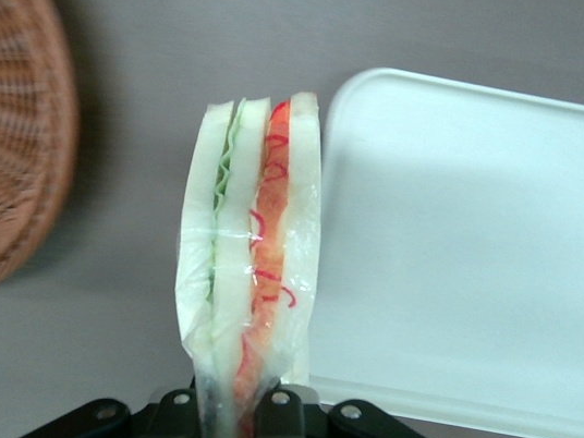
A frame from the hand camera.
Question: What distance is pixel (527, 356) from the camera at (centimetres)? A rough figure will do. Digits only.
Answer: 35

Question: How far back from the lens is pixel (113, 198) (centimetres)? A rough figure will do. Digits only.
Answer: 31

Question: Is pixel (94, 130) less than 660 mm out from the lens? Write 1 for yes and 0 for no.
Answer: 1

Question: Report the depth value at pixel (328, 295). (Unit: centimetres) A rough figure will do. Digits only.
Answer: 33

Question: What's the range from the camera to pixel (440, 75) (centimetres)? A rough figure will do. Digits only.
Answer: 28

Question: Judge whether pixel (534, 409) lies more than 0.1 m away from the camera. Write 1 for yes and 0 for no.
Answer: 1

